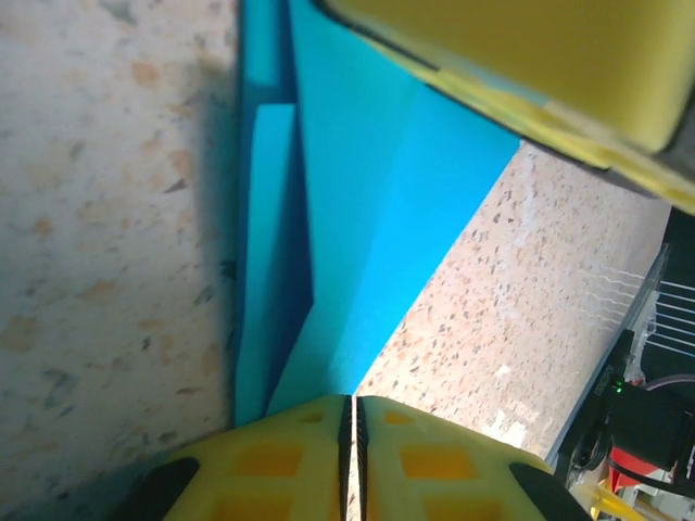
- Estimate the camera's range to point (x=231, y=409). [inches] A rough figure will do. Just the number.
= 3
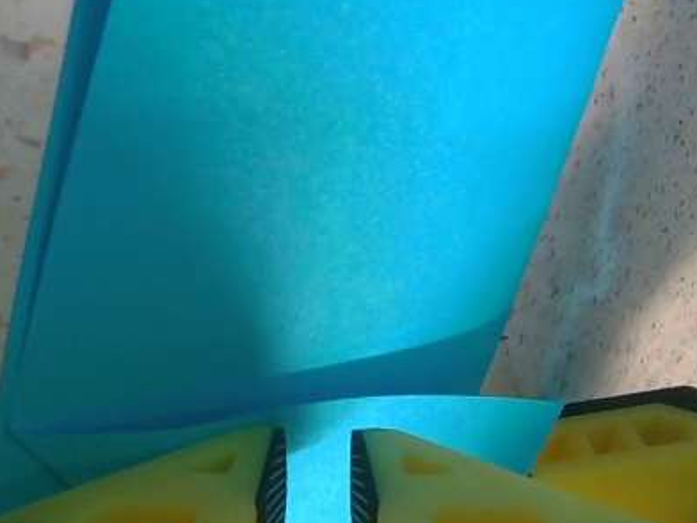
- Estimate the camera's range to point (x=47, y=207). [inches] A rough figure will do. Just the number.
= 3
